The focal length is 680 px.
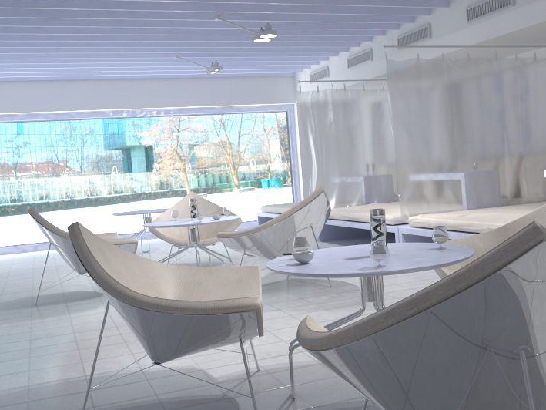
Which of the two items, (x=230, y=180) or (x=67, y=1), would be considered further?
(x=230, y=180)

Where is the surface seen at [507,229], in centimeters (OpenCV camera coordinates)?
(123, 13, 351)

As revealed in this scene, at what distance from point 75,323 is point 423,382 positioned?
3.51m

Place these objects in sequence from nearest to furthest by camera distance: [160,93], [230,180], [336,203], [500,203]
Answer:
[500,203] < [336,203] < [160,93] < [230,180]

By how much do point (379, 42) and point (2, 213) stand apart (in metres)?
6.92

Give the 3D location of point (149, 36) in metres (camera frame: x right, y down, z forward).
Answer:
(-1.38, -1.88, 7.68)

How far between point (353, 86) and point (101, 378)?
6.96 m

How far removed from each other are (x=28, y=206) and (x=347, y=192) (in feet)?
19.4

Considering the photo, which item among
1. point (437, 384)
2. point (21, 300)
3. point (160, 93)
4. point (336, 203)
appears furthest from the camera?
point (160, 93)

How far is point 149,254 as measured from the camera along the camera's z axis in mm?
8487

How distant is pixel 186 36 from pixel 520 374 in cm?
689

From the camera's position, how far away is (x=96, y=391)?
305 centimetres

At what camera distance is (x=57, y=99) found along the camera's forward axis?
10.1m

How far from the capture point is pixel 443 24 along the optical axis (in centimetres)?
704

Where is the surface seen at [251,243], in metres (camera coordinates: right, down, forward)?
(-0.16, 0.29, 5.13)

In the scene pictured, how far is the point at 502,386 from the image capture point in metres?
1.53

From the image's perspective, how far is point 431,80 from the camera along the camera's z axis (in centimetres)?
639

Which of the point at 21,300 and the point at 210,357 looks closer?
the point at 210,357

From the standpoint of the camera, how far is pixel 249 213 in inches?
508

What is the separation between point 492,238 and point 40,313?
3.30m

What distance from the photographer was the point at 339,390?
9.06 feet

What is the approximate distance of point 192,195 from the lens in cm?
719

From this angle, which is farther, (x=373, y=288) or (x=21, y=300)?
(x=21, y=300)
